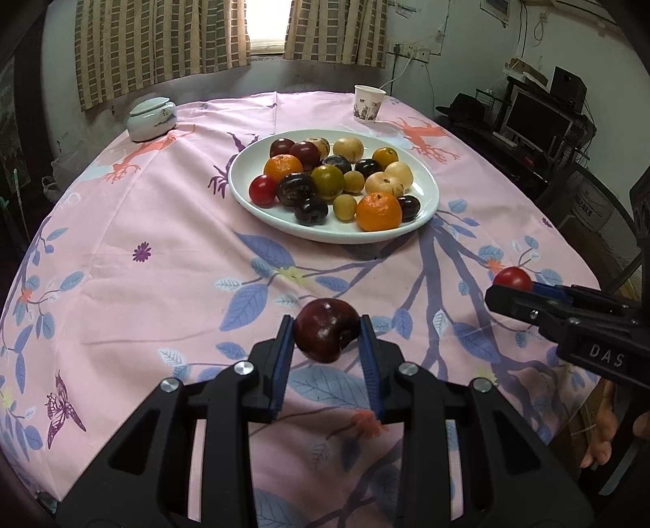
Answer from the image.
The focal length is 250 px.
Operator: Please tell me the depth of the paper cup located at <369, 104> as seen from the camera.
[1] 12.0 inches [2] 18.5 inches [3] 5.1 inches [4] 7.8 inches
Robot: [2] 18.5 inches
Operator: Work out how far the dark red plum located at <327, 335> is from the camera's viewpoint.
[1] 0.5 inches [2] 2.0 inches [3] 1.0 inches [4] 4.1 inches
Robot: [4] 4.1 inches
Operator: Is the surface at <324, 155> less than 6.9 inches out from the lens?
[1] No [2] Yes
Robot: [1] No
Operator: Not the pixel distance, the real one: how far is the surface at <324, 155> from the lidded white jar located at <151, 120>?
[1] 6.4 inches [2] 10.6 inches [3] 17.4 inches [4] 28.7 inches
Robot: [3] 17.4 inches
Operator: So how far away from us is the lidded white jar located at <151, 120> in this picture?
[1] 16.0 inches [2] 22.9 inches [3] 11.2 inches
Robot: [1] 16.0 inches
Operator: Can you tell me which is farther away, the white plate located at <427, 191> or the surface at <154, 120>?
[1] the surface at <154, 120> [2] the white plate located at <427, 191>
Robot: [1] the surface at <154, 120>
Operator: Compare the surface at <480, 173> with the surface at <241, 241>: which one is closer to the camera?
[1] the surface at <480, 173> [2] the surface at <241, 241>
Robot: [2] the surface at <241, 241>
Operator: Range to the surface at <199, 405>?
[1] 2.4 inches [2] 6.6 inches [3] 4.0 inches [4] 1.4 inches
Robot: [1] 2.4 inches
